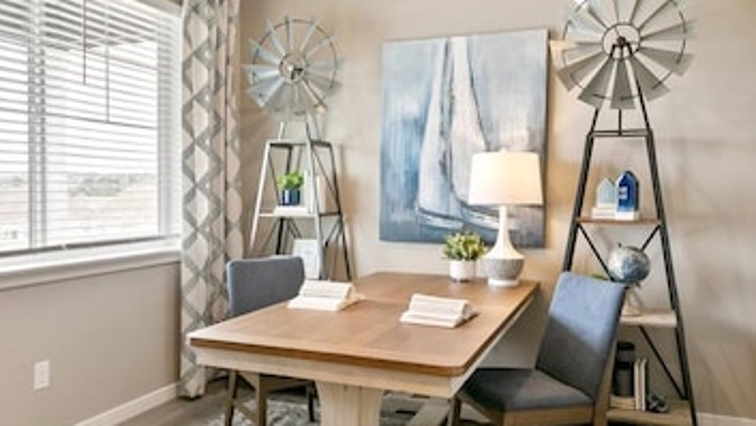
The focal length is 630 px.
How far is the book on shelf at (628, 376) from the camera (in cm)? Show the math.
Opposite edges: (632, 342), (629, 408)
Actual size ≈ 32.5 cm
Size in pixels = √((632 − 629)² + (408 − 342)²) = 66 px
Depth = focal length × actual size ÷ size in pixels = 630 × 32.5 ÷ 66 = 310.2 cm
